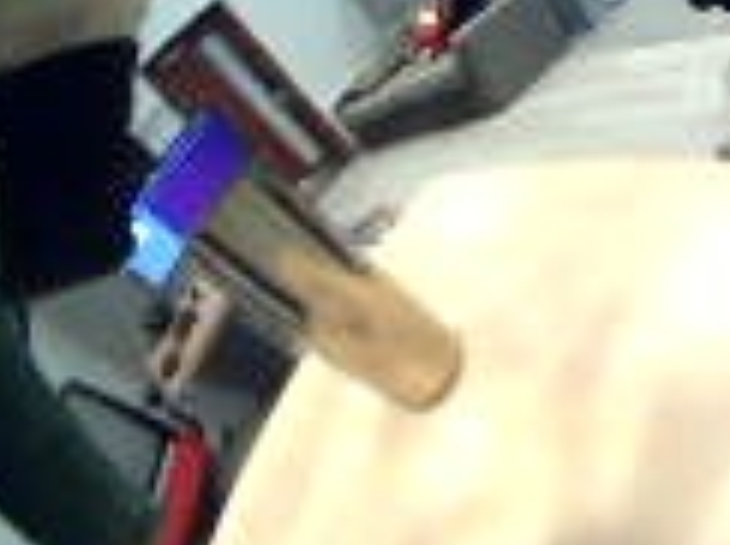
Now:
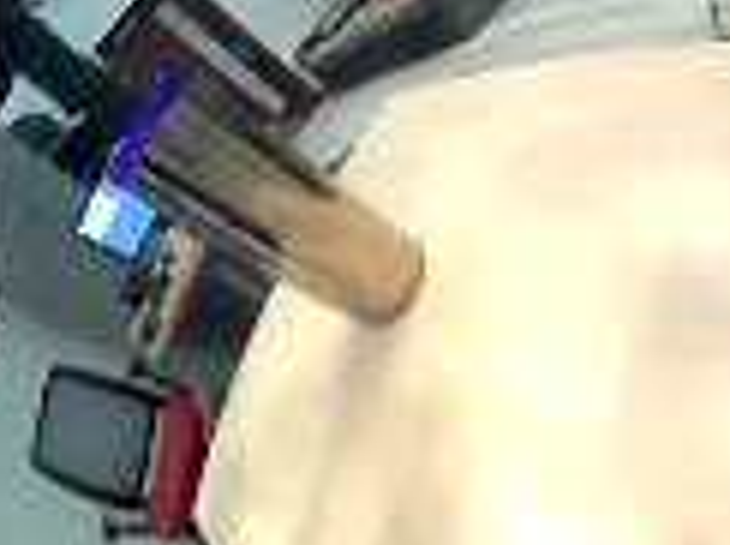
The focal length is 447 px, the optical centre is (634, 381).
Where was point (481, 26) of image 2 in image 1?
[515, 99]
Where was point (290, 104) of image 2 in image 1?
[324, 156]
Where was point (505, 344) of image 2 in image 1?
[534, 438]
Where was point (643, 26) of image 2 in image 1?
[669, 113]
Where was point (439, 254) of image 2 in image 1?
[475, 350]
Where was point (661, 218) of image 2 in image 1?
[684, 331]
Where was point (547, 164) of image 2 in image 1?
[580, 266]
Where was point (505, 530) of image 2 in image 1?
out of view
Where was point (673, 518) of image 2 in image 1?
out of view
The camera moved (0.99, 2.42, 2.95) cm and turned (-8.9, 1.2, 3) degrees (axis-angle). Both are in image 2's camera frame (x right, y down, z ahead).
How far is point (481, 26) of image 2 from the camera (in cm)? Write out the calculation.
Match in image 1: (515, 99)
Lens distortion: too large to triangulate
Depth ≈ 209.5 cm
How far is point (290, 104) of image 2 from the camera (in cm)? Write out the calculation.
Match in image 1: (324, 156)
Lens distortion: too large to triangulate
Depth ≈ 273.1 cm
